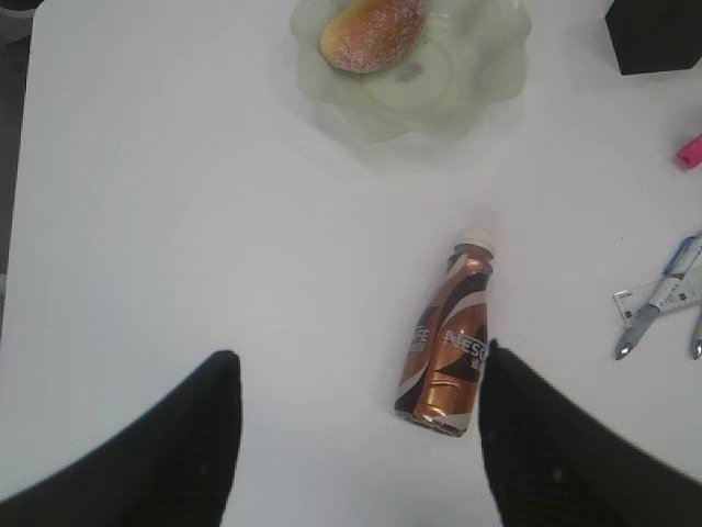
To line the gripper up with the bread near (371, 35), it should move 0.01 meters right and 0.07 meters up.
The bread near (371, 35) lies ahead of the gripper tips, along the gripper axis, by 0.42 meters.
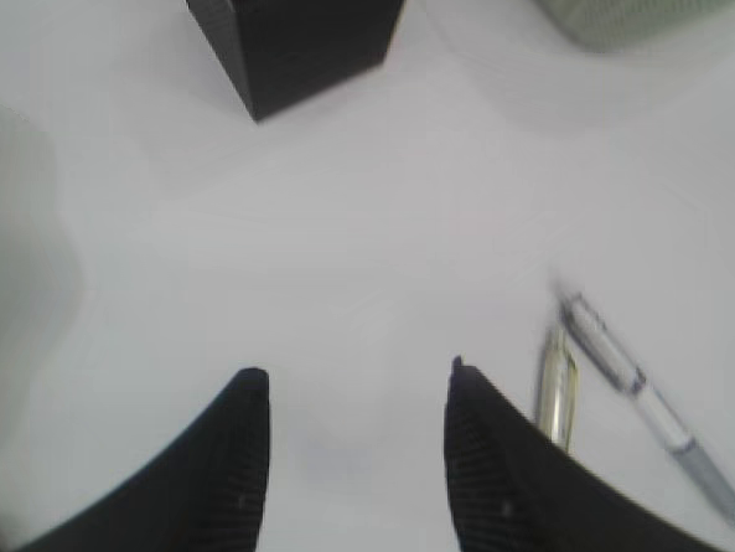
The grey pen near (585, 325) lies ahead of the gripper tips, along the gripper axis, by 0.15 meters.
